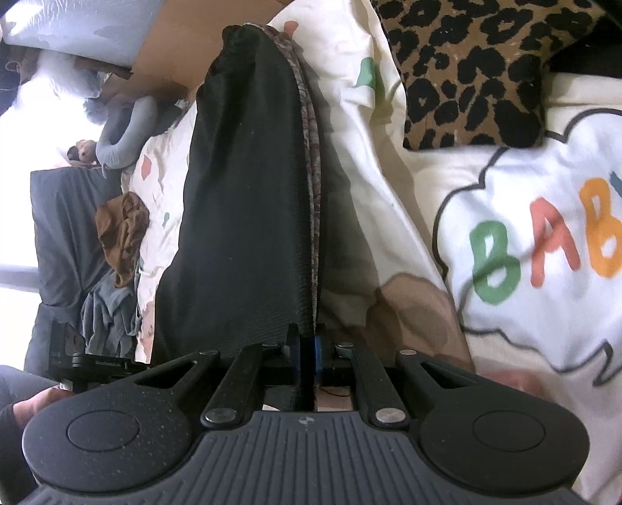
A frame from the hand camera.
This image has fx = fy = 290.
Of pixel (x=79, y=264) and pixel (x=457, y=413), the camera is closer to pixel (x=457, y=413).
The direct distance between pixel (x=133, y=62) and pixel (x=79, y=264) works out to sixty-nine centimetres.
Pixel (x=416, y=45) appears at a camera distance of fourteen centimetres.
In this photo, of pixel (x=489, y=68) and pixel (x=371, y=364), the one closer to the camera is pixel (x=371, y=364).
